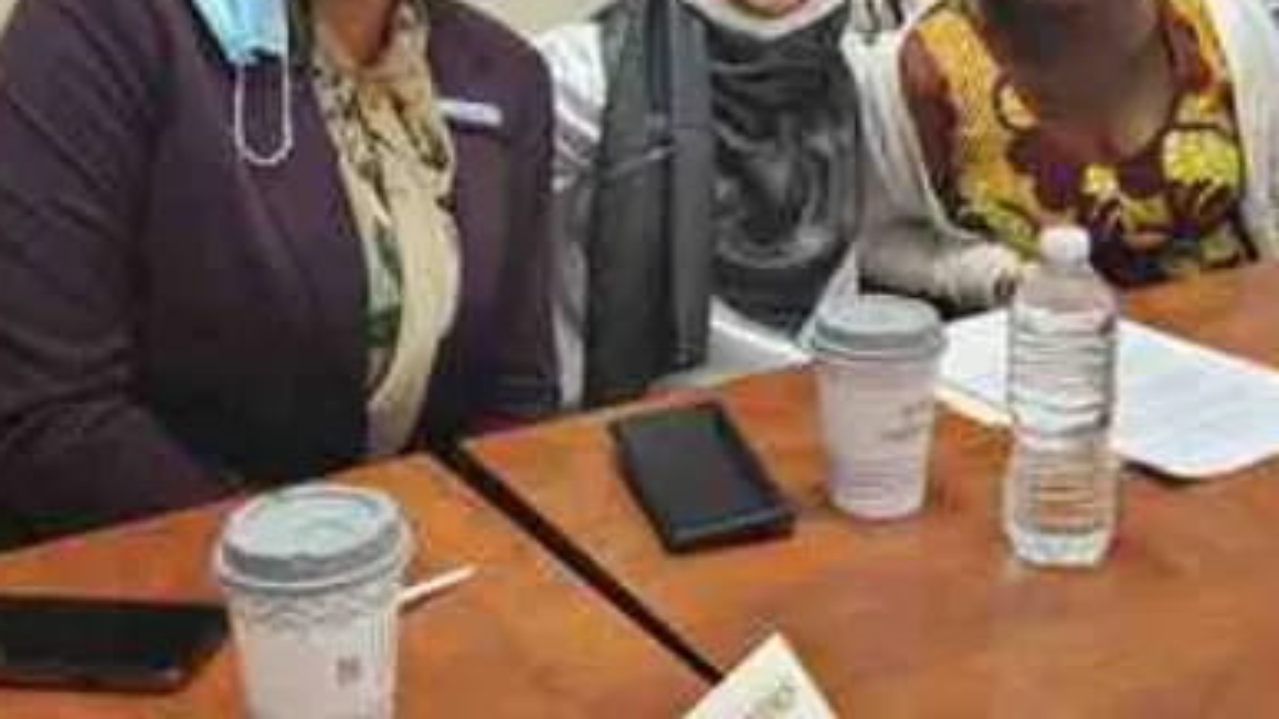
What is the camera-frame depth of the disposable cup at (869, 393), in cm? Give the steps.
Edge pixels: (882, 293), (858, 518)
True size across the line of sight ≈ 15.5 cm
Apparent size = √((882 - 858)² + (518 - 293)²) = 226 px
Focal length ≈ 1900 px
Distance from the camera = focal length × true size / apparent size = 1900 × 15.5 / 226 = 130.3 cm
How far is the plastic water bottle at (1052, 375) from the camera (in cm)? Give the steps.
Edge pixels: (1069, 224), (1056, 568)
True size across the line of sight ≈ 22.9 cm
Apparent size = √((1069 - 1056)² + (568 - 224)²) = 344 px
Distance from the camera = focal length × true size / apparent size = 1900 × 22.9 / 344 = 126.5 cm
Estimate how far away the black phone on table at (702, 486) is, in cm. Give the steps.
Edge pixels: (611, 424), (792, 530)
True size across the line of sight ≈ 14.9 cm
Apparent size = √((792 - 611)² + (530 - 424)²) = 210 px
Distance from the camera = focal length × true size / apparent size = 1900 × 14.9 / 210 = 134.8 cm
